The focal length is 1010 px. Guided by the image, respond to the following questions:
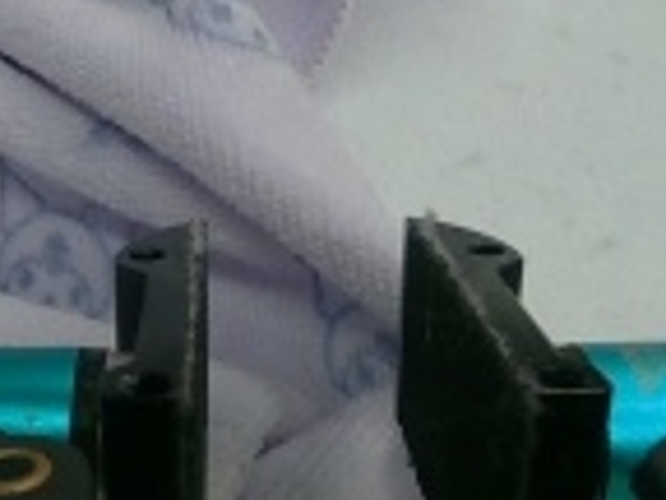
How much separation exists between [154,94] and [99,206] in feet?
0.07

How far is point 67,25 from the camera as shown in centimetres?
14.7

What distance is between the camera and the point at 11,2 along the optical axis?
0.15 metres

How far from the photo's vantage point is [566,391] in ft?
0.25

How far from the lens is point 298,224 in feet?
0.44

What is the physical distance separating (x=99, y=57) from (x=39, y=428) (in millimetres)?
80

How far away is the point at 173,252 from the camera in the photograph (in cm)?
9.4

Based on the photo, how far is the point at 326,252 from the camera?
13.4 cm

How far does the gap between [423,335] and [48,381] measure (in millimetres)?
38

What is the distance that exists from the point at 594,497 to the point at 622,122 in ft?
0.43

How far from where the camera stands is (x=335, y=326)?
0.461 ft

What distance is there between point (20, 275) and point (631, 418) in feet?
0.31

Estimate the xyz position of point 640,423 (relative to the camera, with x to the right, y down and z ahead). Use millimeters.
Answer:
(23, 13, 80)

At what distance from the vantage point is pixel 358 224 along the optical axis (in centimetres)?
13.4

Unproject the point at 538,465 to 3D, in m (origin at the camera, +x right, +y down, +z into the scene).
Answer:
(0.015, 0.016, 0.076)

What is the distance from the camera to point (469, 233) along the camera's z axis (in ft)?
0.34

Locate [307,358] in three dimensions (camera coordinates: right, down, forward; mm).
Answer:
(-4, 15, 138)
